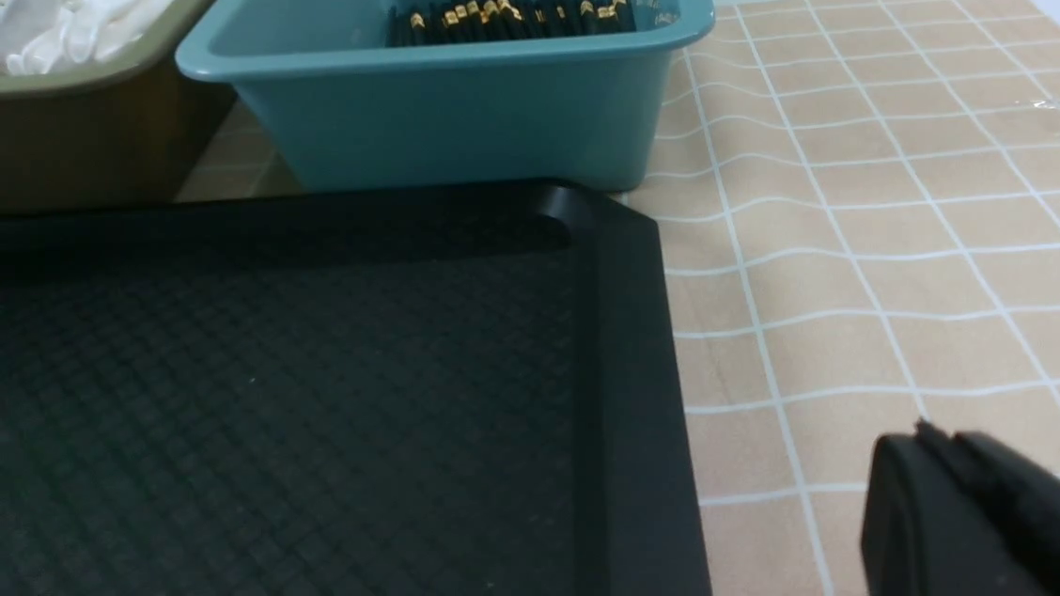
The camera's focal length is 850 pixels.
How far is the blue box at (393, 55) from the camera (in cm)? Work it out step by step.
True size: about 20.5 cm
Edges: (178, 55), (671, 55)
Apparent size = 671 - 178 = 493 px
Depth = focal length * true size / apparent size = 850 * 20.5 / 493 = 35.3 cm
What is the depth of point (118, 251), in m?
0.397
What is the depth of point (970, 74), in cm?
50.1
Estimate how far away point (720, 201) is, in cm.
40.9
